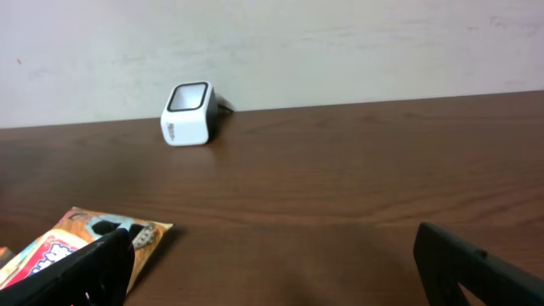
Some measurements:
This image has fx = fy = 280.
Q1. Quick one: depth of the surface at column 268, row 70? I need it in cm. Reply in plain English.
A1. 56 cm.

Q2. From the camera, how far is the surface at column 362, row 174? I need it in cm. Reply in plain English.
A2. About 37 cm.

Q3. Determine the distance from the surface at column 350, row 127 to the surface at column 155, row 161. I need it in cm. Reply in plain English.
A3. Around 35 cm, point to point.

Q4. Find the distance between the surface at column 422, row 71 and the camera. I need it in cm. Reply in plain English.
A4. I'd say 53 cm.

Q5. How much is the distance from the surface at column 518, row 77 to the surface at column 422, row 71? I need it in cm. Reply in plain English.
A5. roughly 18 cm

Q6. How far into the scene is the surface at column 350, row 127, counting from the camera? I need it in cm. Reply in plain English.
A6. The camera is 49 cm from the surface at column 350, row 127.

